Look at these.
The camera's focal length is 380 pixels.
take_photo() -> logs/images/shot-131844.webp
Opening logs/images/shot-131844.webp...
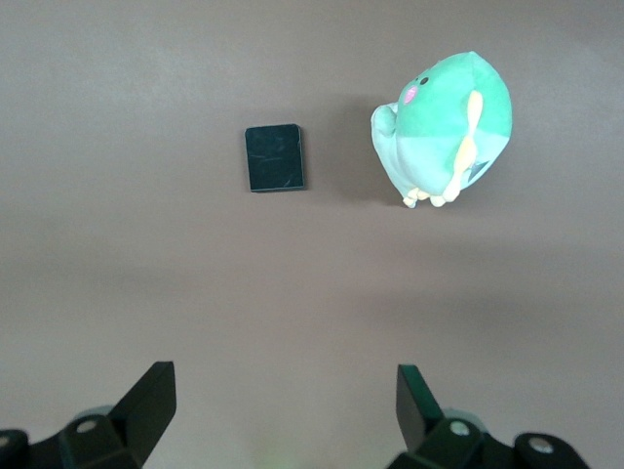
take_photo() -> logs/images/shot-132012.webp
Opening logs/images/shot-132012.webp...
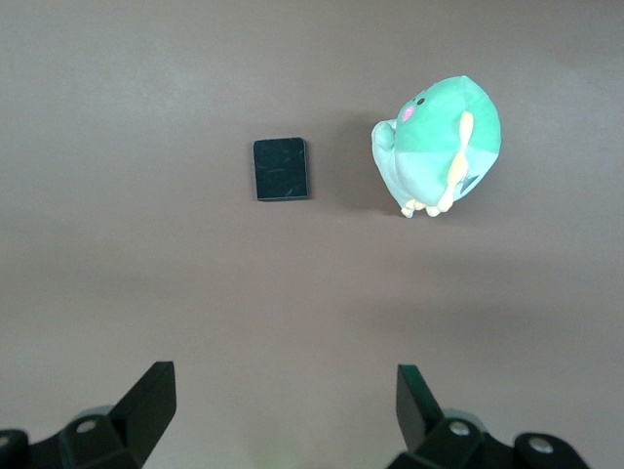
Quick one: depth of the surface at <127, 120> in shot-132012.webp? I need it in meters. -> 0.527 m
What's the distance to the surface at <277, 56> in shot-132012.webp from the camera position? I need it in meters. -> 0.506 m
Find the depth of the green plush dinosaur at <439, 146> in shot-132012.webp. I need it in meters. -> 0.354 m
